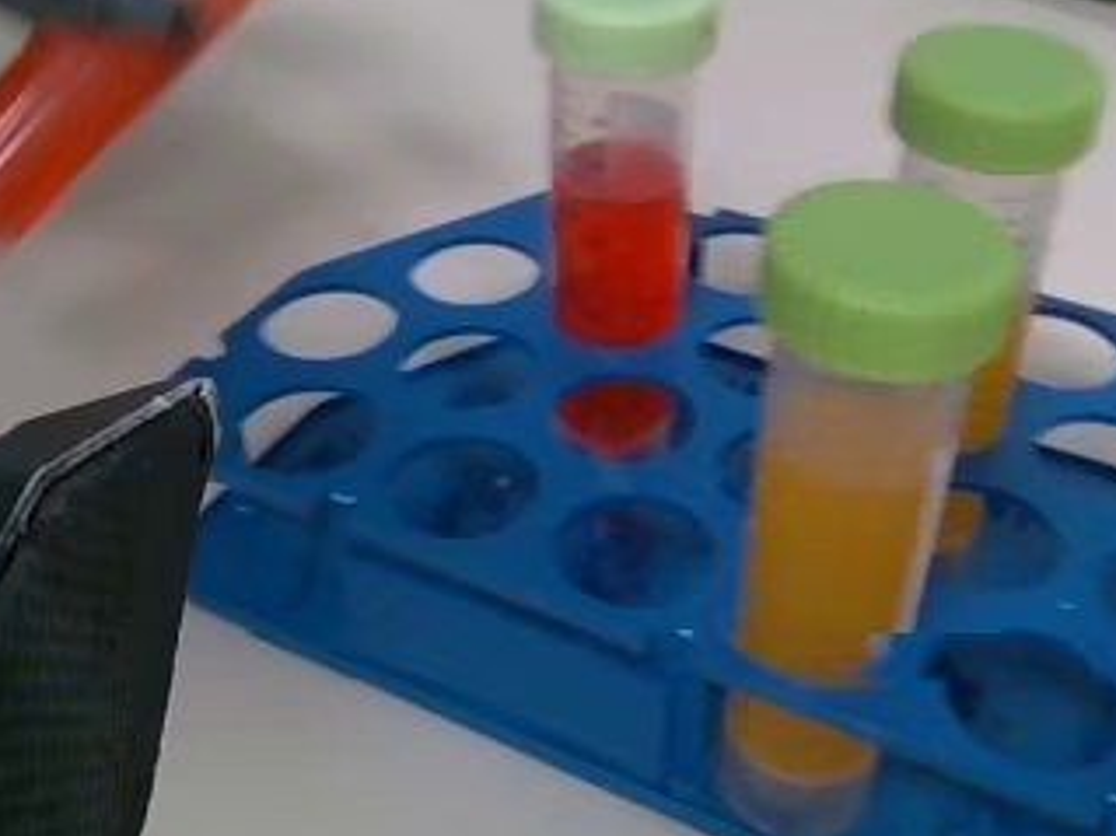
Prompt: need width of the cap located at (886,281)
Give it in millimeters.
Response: Roughly 33 millimeters.

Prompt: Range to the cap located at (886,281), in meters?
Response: Around 0.178 meters.

